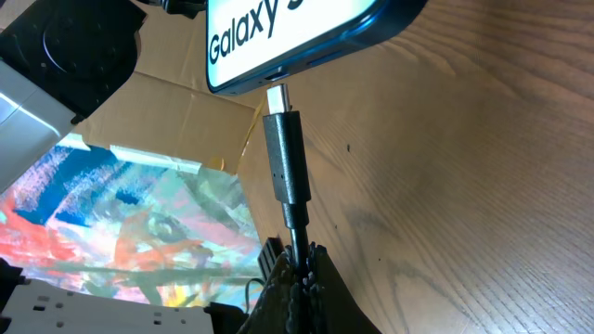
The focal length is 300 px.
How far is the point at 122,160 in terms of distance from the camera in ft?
2.650

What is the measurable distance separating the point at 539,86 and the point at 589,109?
0.041m

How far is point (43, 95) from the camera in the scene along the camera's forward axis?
17.2cm

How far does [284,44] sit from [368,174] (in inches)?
14.40

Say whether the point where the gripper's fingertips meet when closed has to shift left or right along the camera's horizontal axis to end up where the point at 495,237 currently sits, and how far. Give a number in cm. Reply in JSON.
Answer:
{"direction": "right", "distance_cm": 17.4}

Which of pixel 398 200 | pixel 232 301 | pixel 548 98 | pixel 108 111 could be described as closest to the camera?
pixel 548 98

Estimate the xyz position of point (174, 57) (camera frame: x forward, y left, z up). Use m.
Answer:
(0.711, 0.285, 0.257)

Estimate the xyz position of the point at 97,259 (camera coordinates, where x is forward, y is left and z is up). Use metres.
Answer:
(0.941, 0.619, -0.296)

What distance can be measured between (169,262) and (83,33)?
101.3cm

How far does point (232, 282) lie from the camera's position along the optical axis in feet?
3.898

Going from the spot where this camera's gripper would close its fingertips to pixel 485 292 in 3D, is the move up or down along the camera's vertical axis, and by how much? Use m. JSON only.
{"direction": "down", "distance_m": 0.074}

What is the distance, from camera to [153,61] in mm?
705

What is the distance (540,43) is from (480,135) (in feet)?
0.298

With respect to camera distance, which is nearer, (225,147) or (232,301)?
(225,147)

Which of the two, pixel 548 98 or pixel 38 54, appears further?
pixel 548 98

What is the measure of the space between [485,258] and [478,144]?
0.106 metres

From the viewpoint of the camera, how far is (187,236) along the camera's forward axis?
1.003 metres

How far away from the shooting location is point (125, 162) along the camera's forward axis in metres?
0.812

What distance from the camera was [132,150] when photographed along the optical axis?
79.5cm

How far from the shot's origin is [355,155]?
1.460ft

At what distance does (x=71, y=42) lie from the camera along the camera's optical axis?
0.166 meters

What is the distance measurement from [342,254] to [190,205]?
2.143 feet

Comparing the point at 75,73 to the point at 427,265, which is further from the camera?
the point at 427,265

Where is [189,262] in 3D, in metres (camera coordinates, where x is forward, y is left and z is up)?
(1.067, 0.371, -0.344)

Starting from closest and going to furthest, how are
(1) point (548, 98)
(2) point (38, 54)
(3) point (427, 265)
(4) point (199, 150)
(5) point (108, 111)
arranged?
1. (2) point (38, 54)
2. (1) point (548, 98)
3. (3) point (427, 265)
4. (5) point (108, 111)
5. (4) point (199, 150)

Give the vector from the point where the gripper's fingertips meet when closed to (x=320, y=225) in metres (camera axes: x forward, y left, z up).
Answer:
(0.386, -0.042, -0.062)

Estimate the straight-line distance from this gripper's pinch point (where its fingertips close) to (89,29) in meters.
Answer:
0.175
